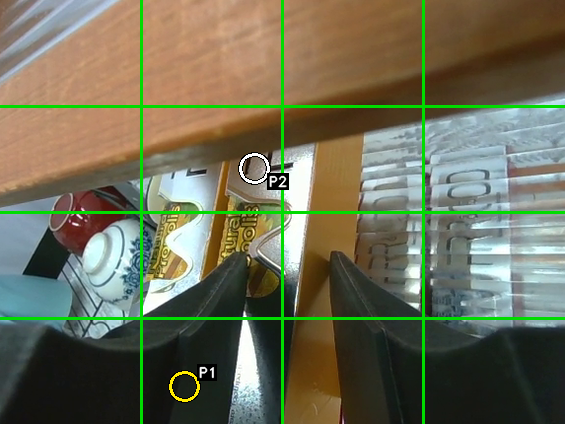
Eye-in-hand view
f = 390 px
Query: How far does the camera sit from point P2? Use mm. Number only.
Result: 161
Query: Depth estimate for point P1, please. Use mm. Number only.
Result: 65
